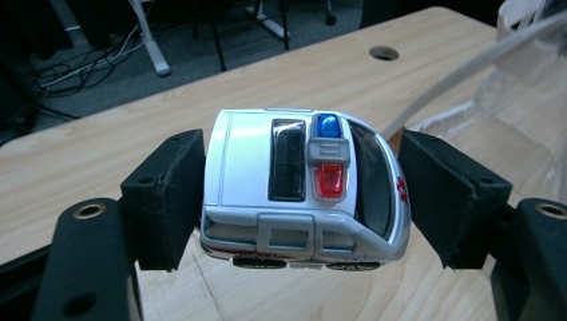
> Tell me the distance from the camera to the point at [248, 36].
188.7 cm.
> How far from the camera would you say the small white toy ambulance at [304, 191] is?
7.9 cm.
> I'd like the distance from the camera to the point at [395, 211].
8.2 cm.
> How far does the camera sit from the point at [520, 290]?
6.2 cm.
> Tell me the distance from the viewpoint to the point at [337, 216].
7.6 cm.
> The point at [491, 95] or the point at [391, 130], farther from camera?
The point at [491, 95].
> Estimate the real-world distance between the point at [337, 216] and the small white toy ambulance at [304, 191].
1.1 cm.
